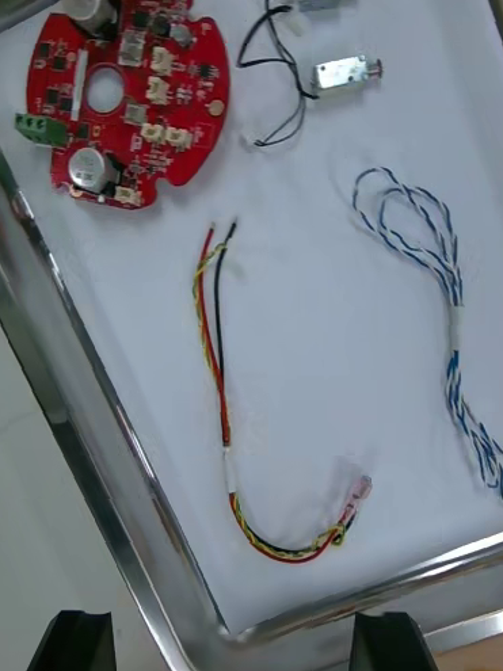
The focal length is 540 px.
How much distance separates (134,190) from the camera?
22.4cm

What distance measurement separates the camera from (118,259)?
24.1 cm

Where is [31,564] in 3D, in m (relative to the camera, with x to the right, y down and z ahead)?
(-0.113, 0.118, 0.265)

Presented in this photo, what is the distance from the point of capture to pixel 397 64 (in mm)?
228

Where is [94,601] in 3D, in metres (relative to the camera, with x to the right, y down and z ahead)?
(-0.082, 0.138, 0.267)

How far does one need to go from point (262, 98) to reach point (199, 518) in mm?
192

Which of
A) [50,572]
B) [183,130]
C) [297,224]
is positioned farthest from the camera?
[50,572]

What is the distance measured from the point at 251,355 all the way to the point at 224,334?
0.052 feet

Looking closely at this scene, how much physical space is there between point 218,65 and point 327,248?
85 mm

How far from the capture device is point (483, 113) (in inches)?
9.03

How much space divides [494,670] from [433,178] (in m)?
0.243

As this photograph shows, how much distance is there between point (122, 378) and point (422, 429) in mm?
140

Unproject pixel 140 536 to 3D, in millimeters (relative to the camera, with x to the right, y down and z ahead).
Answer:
(-50, 90, 232)

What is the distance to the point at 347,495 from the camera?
250 millimetres

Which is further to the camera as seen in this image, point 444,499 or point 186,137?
point 444,499

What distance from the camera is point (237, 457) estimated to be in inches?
9.82

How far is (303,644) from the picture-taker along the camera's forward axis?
0.247 meters

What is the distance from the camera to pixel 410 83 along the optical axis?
0.229m

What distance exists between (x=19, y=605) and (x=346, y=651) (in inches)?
6.65

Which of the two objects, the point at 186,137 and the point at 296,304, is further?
the point at 296,304

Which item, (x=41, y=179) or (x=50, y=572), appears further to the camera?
(x=50, y=572)

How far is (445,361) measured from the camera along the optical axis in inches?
9.51

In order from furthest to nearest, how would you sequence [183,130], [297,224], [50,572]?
[50,572] > [297,224] > [183,130]
